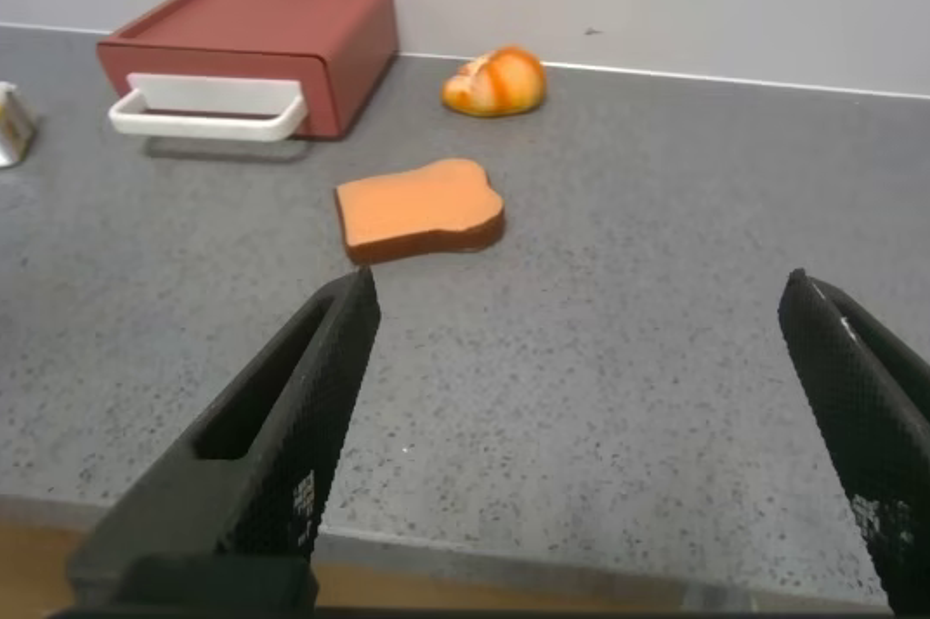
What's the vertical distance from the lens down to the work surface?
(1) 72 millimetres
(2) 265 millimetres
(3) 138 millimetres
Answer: 2
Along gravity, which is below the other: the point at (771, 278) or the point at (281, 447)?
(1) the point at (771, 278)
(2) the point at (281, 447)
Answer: 1
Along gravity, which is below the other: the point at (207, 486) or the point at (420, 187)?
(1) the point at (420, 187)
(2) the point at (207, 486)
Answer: 1
